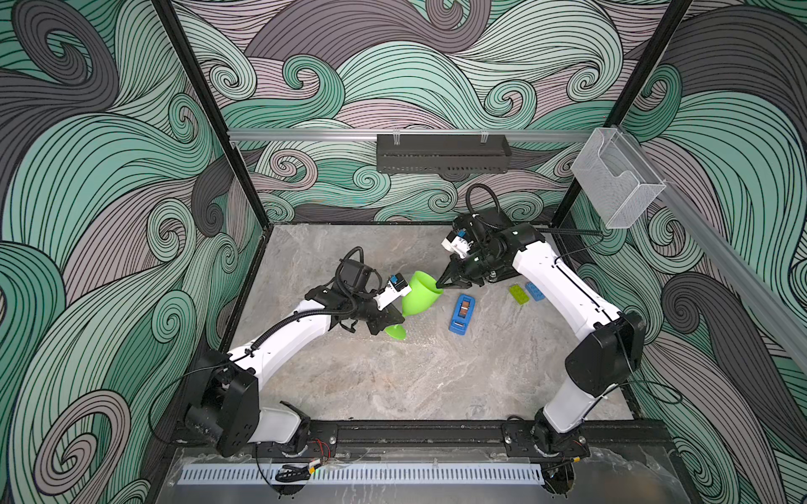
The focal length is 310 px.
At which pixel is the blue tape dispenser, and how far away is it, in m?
(462, 312), 0.936 m
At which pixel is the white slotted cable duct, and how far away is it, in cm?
(430, 473), 71.1 cm
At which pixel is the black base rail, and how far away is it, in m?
(311, 435), 0.750 m
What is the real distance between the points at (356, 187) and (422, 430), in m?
0.82
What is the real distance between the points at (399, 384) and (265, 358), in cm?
48.3
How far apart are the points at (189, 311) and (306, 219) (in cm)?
56.0
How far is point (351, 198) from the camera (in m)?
1.20
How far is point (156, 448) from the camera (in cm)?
71.1
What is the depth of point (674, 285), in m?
0.76
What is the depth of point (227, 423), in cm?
40.9
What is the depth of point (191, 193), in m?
0.84
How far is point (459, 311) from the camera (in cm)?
94.1
